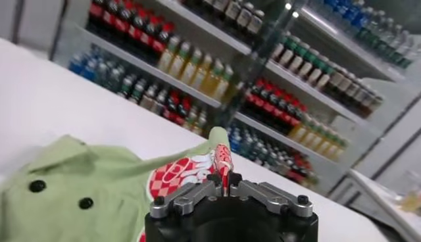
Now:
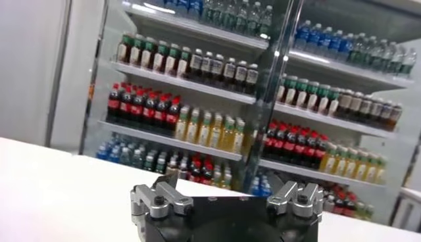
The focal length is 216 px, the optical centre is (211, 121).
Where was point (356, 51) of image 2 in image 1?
[368, 30]
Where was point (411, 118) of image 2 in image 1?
[386, 111]
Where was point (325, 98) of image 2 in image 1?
[319, 70]
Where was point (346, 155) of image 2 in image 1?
[316, 129]
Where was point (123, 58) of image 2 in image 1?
out of view
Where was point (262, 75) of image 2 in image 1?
[266, 26]
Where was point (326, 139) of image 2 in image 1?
[305, 110]
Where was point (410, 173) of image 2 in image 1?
[362, 158]
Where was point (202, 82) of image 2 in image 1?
[200, 15]
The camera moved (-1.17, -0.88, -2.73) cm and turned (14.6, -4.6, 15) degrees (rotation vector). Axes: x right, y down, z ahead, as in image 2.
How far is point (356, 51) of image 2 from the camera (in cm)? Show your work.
Match in image 1: (368, 30)
Lens distortion: small
With the camera's turn undone = (368, 30) rotated by (-14.6, 4.6, -15) degrees = (358, 49)
Shift in x = 358 - 356 = 2 px, too small to triangulate
Depth ≈ 138.4 cm
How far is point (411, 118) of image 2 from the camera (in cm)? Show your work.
Match in image 1: (386, 111)
Lens distortion: small
With the camera's turn undone = (386, 111) rotated by (-14.6, 4.6, -15) degrees = (413, 116)
Shift in x = 413 - 411 = 2 px, too small to triangulate
Depth ≈ 137.4 cm
